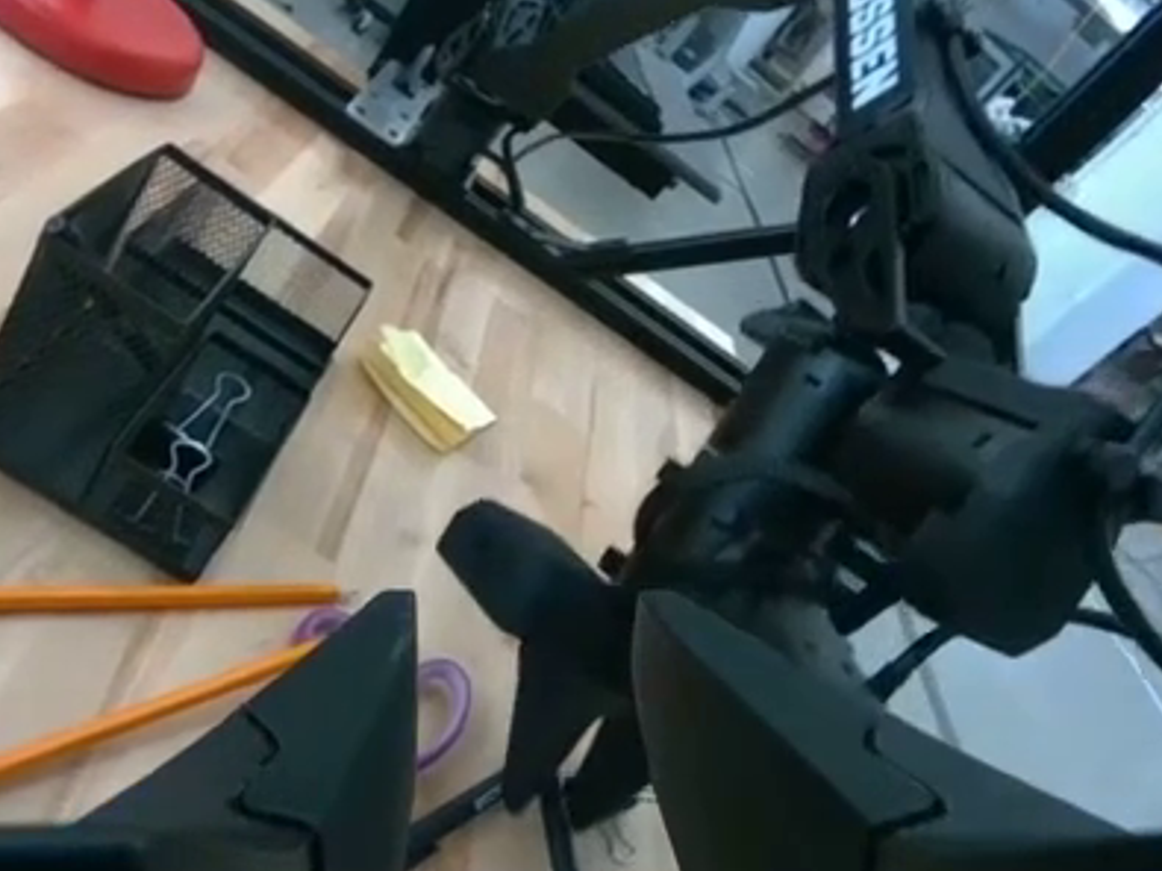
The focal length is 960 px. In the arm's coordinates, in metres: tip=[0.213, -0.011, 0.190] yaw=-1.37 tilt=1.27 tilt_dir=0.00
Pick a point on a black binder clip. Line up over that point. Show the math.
Black binder clip: pixel (192, 469)
Going straight down, the gripper lands: below the picture
Offset right in the picture ≈ -0.006 m
Offset up in the picture ≈ 0.200 m
Picture right, in the arm's axes = (cos(yaw), sin(yaw)) = (cos(-1.37), sin(-1.37)) = (0.199, -0.980)
Picture up, in the arm's axes = (-sin(yaw), cos(yaw)) = (0.980, 0.199)
Move = offset right × picture right + offset up × picture up = -0.006 × (0.199, -0.980) + 0.200 × (0.980, 0.199) = (0.195, 0.046) m
Goal = tip + move = (0.213, -0.011) + (0.195, 0.046) = (0.408, 0.035) m
Distance to move = √(0.195² + 0.046²) = 0.200 m
Already lined up (within 0.02 m)? 0.200 ≥ 0.02, so no
